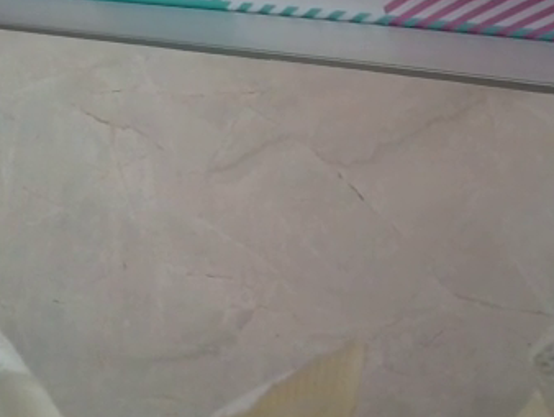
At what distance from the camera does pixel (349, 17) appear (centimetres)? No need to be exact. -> 32
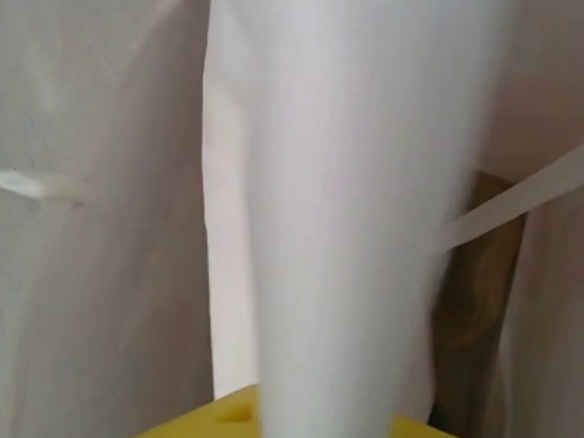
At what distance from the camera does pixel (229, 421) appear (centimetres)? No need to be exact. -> 8
